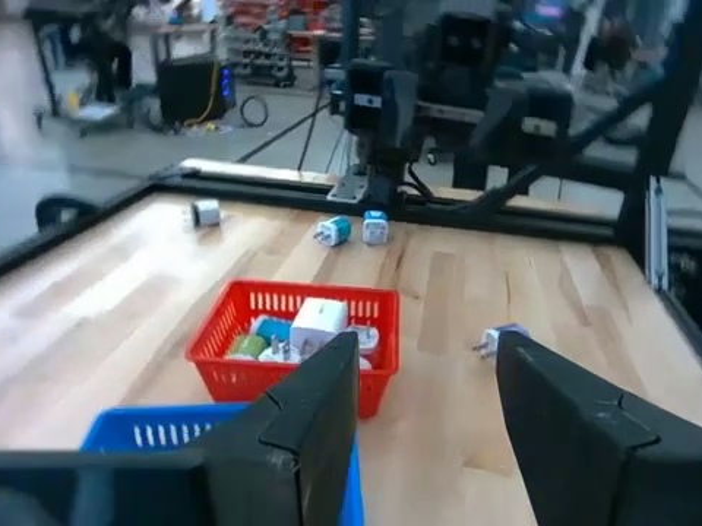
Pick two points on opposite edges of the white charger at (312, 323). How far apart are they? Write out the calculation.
Physical size ≈ 5.3 cm
Edges: (290, 341), (340, 302)
Apparent size = √((340 - 290)² + (341 - 302)²) = 63 px
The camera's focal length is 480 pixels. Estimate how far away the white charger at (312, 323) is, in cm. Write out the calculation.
Distance from the camera = focal length × physical size / apparent size = 480 × 5.3 / 63 = 40.4 cm
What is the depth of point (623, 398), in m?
0.07
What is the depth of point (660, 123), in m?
0.60
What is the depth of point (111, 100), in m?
4.36
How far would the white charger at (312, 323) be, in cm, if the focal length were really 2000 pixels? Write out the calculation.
Distance from the camera = focal length × physical size / apparent size = 2000 × 5.3 / 63 = 168.3 cm
